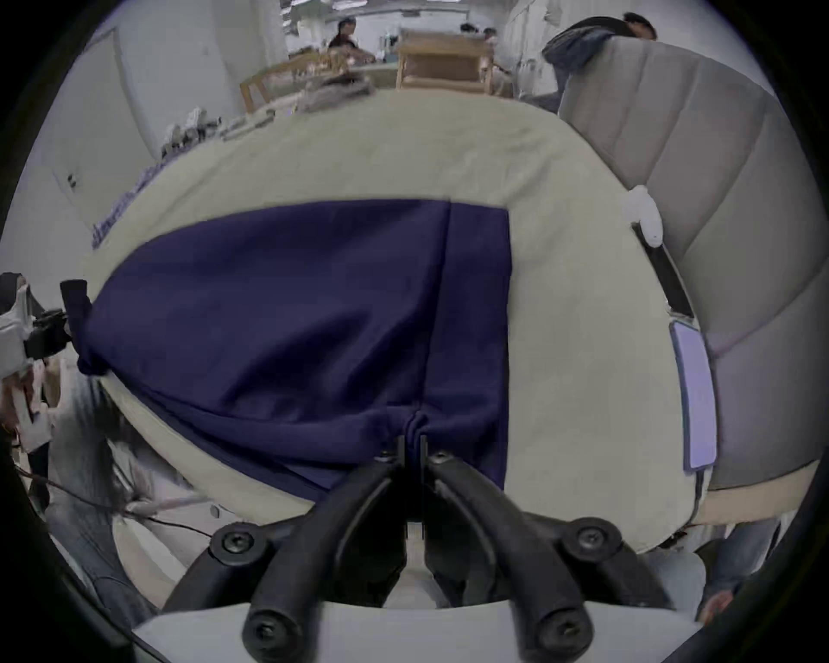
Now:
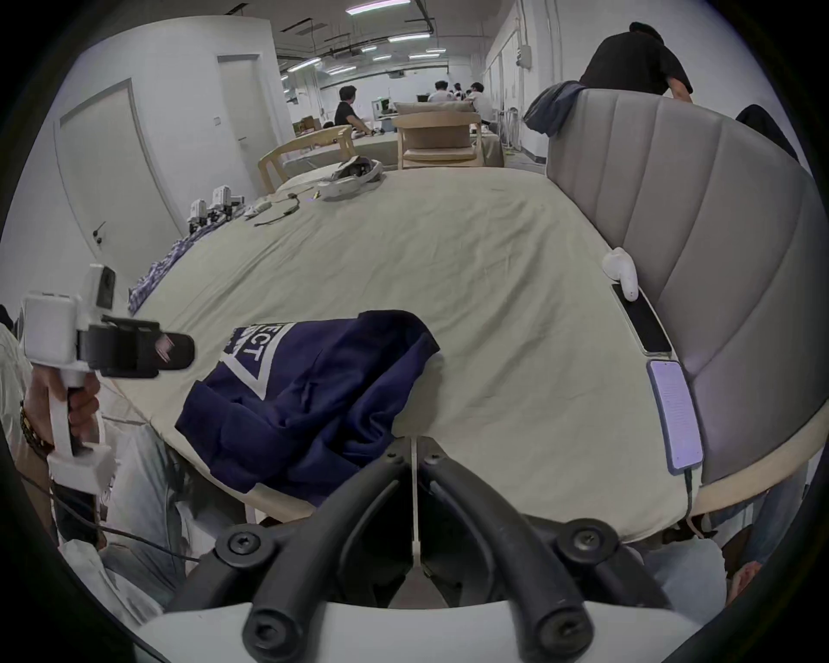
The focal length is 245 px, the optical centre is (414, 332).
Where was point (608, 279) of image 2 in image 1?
[626, 217]
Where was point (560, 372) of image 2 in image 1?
[566, 306]
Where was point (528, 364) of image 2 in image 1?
[523, 287]
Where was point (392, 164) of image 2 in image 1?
[388, 86]
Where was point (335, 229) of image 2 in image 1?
[304, 133]
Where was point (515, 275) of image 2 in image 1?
[513, 184]
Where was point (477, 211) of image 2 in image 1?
[474, 124]
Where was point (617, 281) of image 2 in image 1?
[636, 222]
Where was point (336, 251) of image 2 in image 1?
[297, 152]
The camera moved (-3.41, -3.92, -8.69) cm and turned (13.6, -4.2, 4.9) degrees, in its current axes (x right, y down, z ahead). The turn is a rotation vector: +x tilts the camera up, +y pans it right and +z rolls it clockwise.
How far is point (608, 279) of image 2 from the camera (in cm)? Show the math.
Match in image 1: (626, 217)
Lens distortion: too large to triangulate
Depth by eye: about 35.6 cm
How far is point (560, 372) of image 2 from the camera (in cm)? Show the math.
Match in image 1: (566, 306)
Lens distortion: too large to triangulate
Depth by eye: about 26.2 cm
